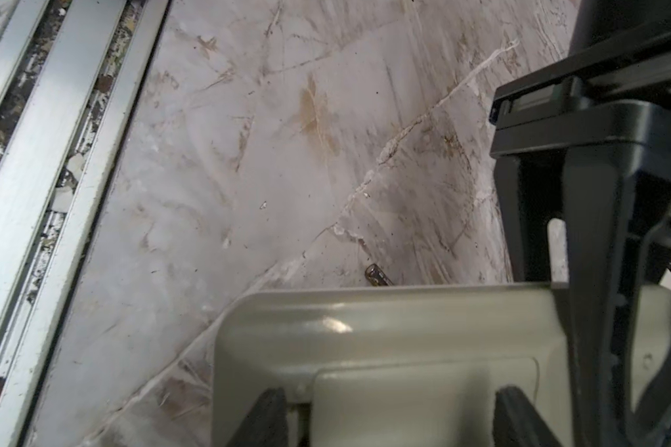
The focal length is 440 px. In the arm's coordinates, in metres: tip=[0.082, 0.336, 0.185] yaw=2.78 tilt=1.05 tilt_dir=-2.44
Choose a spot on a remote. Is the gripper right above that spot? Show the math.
Remote: pixel (387, 315)
Where the gripper would land: (372, 409)
Error right in the picture: about 0.003 m
Error up in the picture: about 0.018 m
Picture right, in the arm's axes = (cos(yaw), sin(yaw)) = (cos(2.78), sin(2.78)) = (-0.935, 0.354)
Picture up, in the arm's axes = (-sin(yaw), cos(yaw)) = (-0.354, -0.935)
Move = error right * picture right + error up * picture up = 0.003 * (-0.935, 0.354) + 0.018 * (-0.354, -0.935) = (-0.009, -0.016) m
Target = tip + move = (0.082, 0.336) + (-0.009, -0.016) = (0.073, 0.320) m
Length of the move = sqrt((-0.009)^2 + (-0.016)^2) = 0.018 m
Lined up (within 0.02 m)? 0.018 < 0.02, so yes
